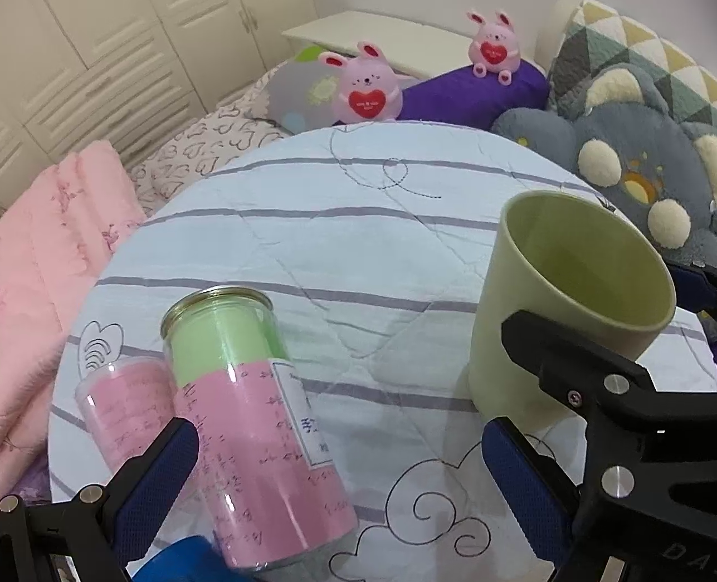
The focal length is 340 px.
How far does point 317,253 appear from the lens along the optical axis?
23.4 centimetres

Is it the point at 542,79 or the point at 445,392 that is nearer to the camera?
the point at 445,392

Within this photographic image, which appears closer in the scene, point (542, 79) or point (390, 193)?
point (390, 193)

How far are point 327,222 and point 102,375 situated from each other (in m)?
0.18

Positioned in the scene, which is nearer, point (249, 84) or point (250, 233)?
point (250, 233)

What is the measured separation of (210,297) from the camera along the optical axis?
158 mm

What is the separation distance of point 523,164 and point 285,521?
0.995ft

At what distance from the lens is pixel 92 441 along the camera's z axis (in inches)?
7.10

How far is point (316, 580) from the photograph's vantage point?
0.13m

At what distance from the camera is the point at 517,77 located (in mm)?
579

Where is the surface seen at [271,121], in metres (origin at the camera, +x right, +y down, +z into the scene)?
(-0.290, -0.592, 1.054)

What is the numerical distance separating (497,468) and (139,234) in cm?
32.7

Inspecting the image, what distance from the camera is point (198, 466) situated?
121mm

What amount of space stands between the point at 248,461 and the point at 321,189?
0.21 meters

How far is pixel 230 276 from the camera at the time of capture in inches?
9.18

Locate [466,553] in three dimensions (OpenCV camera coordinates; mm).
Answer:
(59, 134, 134)

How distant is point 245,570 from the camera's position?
0.10m

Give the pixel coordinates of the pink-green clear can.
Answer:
[245,424]
